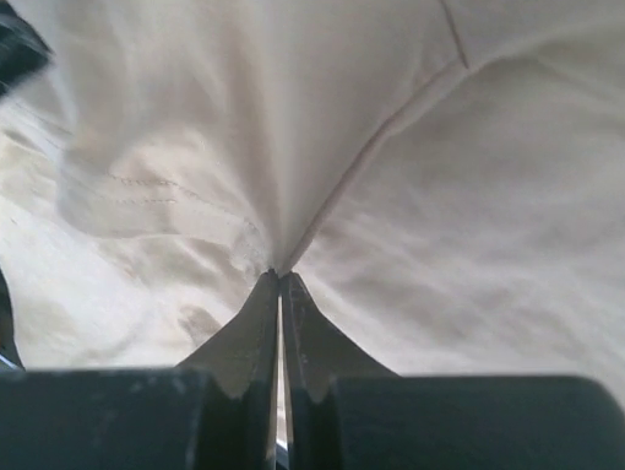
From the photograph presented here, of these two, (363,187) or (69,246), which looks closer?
(363,187)

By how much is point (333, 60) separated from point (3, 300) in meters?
0.309

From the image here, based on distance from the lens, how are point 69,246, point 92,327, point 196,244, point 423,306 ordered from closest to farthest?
point 423,306
point 196,244
point 69,246
point 92,327

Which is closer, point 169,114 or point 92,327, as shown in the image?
point 169,114

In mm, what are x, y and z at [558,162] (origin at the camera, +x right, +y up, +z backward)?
(64, 19, -128)

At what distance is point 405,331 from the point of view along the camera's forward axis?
183mm

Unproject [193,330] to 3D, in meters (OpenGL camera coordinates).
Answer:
(-0.060, -0.048, -0.238)

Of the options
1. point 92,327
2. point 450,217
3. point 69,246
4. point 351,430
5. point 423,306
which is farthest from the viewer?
point 92,327

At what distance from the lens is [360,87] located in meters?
0.140

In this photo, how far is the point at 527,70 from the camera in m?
0.119

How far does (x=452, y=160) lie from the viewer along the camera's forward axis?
140 mm

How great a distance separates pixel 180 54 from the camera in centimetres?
16.1

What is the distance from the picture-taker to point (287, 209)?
0.173 meters

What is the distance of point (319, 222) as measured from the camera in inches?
6.75

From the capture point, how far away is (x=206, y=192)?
0.186m

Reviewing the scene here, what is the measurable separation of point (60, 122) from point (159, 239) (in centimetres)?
6.6

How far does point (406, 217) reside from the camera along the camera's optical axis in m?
0.156

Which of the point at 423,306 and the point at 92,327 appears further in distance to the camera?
the point at 92,327

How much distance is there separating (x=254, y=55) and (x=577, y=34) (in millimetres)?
88

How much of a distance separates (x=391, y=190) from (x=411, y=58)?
4.1 cm

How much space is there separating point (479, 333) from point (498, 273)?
2.7cm

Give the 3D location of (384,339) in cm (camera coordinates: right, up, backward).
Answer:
(2.8, -4.1, -18.9)

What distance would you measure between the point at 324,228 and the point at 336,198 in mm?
14
